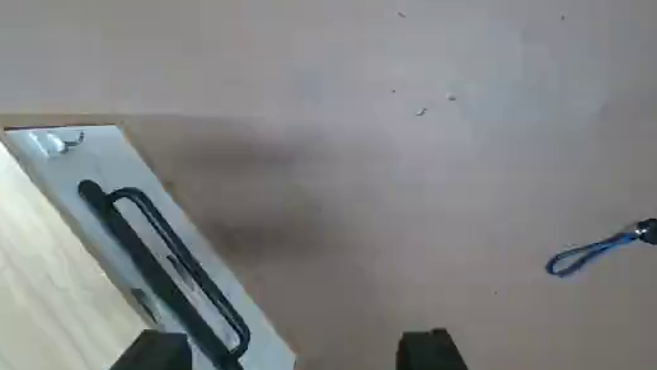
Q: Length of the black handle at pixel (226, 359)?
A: 16.8 centimeters
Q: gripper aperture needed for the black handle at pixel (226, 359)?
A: 4.0 centimeters
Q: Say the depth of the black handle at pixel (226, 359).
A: 39.8 centimeters
